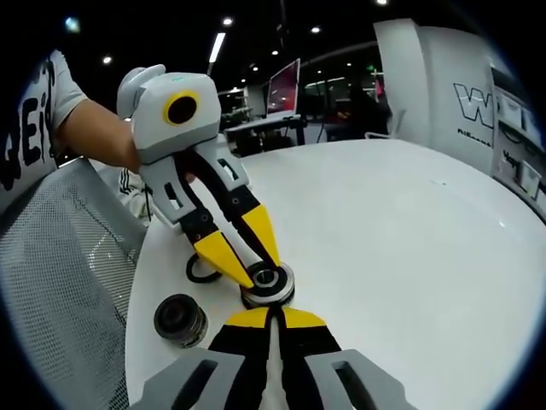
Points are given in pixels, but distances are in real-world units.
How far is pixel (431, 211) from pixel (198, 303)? 32.4 centimeters
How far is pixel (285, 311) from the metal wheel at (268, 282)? 3.2 centimeters
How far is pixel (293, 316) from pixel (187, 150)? 14.5 centimeters
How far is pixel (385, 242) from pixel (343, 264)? 6.0 centimeters
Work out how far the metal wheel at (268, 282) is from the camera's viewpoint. 12.6 centimeters
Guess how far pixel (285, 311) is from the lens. 9.7 centimeters
